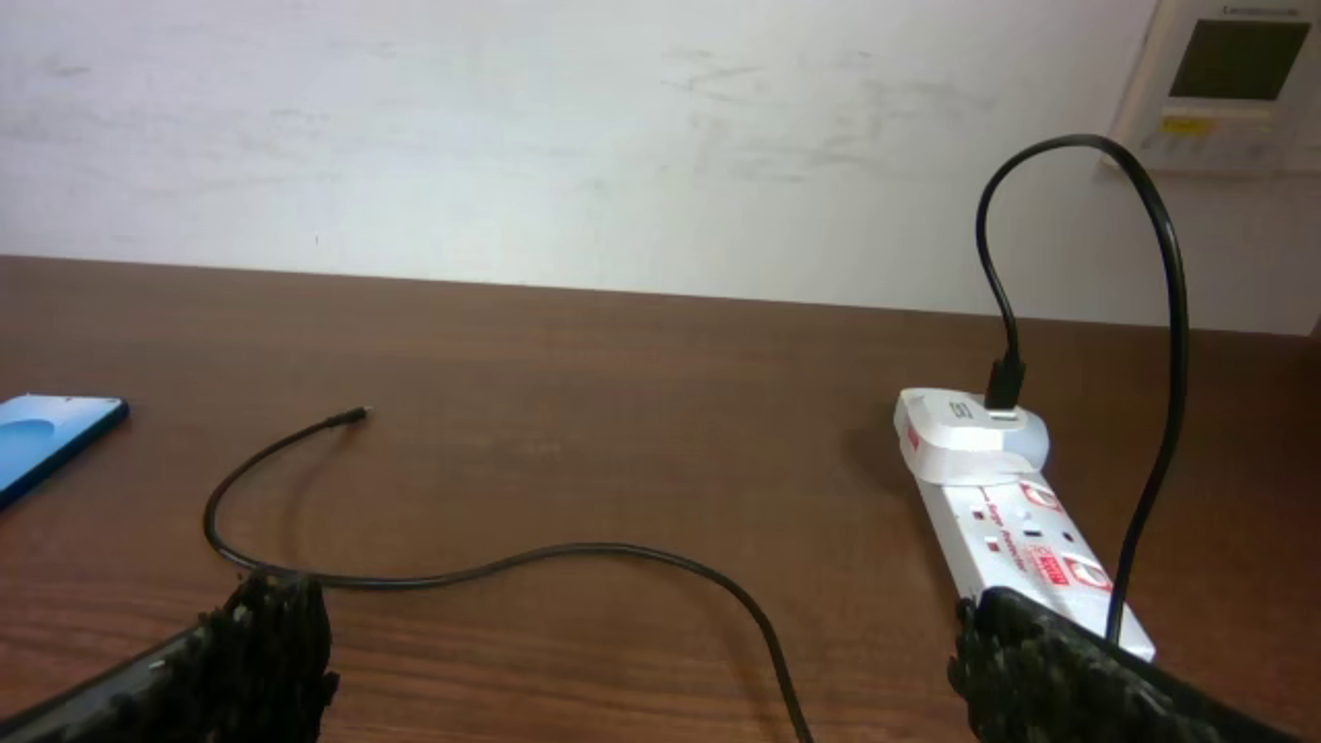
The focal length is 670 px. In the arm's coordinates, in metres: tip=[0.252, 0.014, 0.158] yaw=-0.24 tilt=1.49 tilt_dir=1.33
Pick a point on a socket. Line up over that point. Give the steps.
Socket: pixel (1000, 496)
Spot straight below the gripper: below the image
Offset right in the image ~ 0.181 m
Offset up in the image ~ 0.203 m
Image right, in the arm's axes = (cos(yaw), sin(yaw)) = (cos(-0.24), sin(-0.24)) = (0.971, -0.238)
Image up, in the arm's axes = (-sin(yaw), cos(yaw)) = (0.238, 0.971)
Move = offset right * image right + offset up * image up = 0.181 * (0.971, -0.238) + 0.203 * (0.238, 0.971) = (0.224, 0.154) m
Target = tip + move = (0.252, 0.014) + (0.224, 0.154) = (0.476, 0.168) m
Length of the move = sqrt(0.224**2 + 0.154**2) = 0.272 m
Lined up before the move (within 0.02 m)? 0.272 >= 0.02, so no
